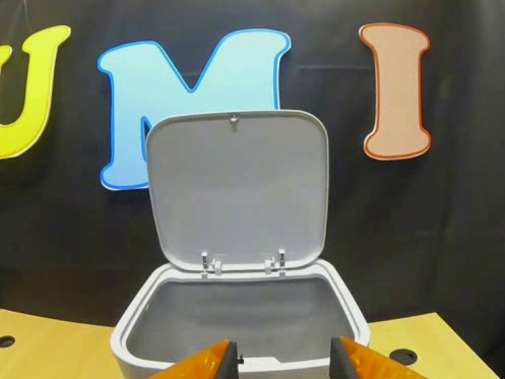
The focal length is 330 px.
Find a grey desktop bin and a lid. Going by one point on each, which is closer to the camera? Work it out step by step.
Grey desktop bin: pixel (242, 289), depth: about 36.9 cm
Lid: pixel (238, 164), depth: about 32.5 cm
Compare the depths: 32.5 < 36.9
Closer to the camera: lid
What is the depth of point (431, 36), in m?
0.509
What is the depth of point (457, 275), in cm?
61.4
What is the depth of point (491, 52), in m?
0.495
